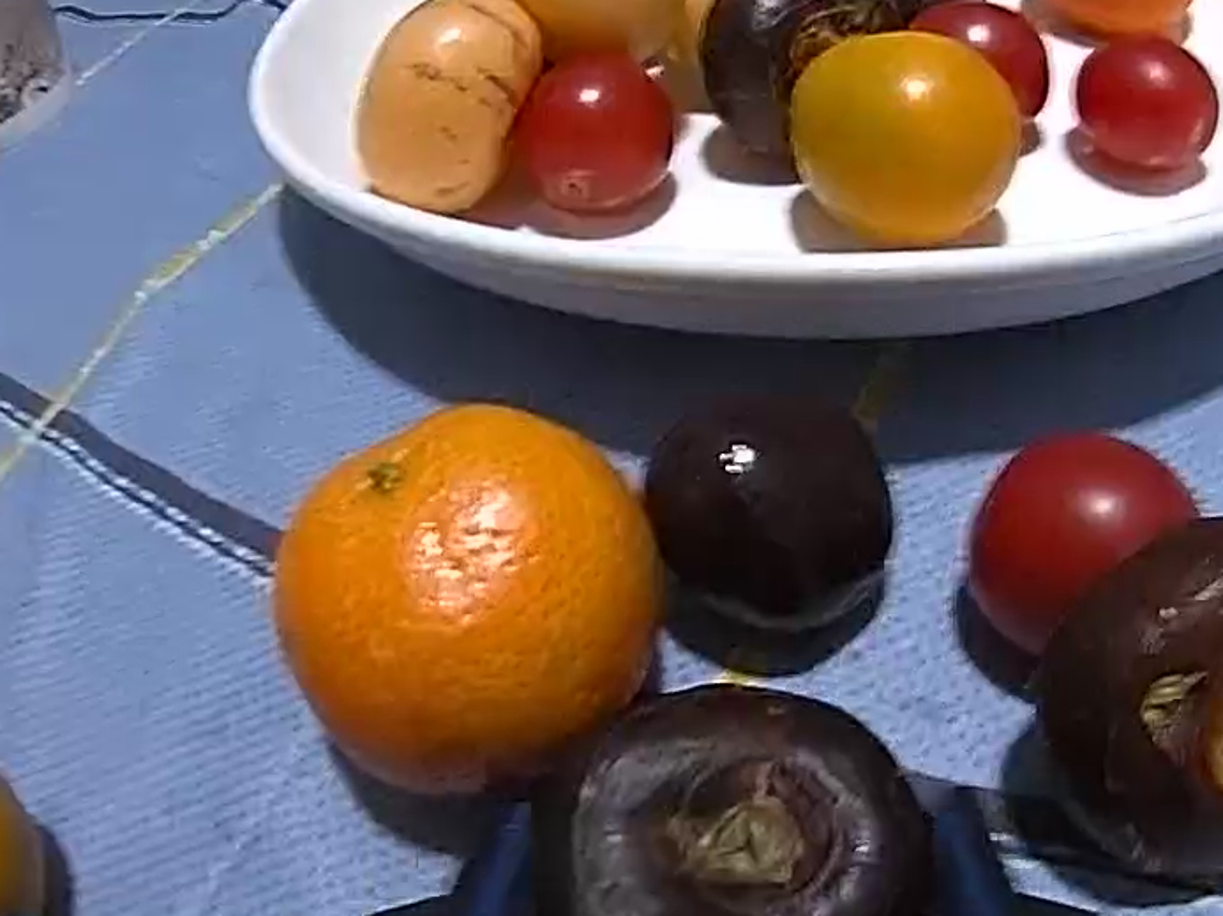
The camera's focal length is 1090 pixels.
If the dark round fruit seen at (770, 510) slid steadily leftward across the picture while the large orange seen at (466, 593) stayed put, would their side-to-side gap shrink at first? Yes.
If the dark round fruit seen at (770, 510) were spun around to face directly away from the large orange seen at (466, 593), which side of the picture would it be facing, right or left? Right.
